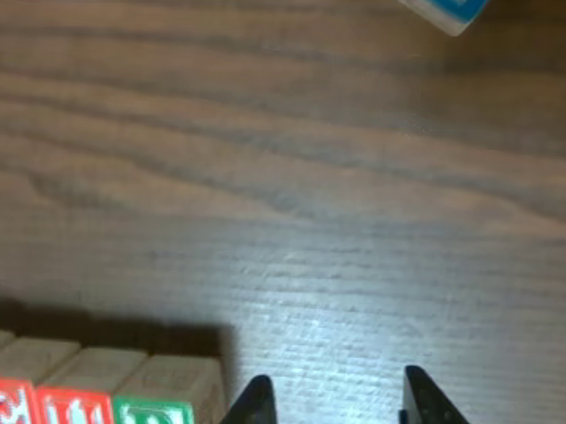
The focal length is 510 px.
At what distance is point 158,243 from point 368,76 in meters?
0.10

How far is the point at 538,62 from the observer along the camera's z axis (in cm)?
15.0

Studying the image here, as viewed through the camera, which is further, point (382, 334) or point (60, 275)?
point (60, 275)

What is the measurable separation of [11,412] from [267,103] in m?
0.15

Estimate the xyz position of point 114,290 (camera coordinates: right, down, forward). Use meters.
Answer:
(-0.066, 0.031, 0.207)

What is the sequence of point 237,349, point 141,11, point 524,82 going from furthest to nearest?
point 237,349
point 141,11
point 524,82

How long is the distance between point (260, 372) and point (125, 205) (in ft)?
0.27

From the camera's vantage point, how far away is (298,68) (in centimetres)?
16.9

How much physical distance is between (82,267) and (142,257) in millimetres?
27

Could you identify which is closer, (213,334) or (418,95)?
(418,95)

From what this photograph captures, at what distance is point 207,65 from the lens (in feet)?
0.58

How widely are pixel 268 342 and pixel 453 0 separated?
5.24 inches

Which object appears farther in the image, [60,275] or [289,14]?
[60,275]

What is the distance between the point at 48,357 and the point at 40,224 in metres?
0.05

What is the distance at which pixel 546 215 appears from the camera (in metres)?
0.16

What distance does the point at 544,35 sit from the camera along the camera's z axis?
14.8 centimetres

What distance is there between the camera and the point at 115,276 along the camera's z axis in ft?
0.67

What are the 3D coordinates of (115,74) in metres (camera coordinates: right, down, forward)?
(-0.058, -0.048, 0.186)

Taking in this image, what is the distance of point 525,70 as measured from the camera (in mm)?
152

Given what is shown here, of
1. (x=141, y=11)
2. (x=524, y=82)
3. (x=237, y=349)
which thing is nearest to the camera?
(x=524, y=82)

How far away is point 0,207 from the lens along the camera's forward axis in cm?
21.1

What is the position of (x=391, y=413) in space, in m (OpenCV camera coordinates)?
(0.042, 0.077, 0.190)

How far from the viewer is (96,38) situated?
0.18 metres
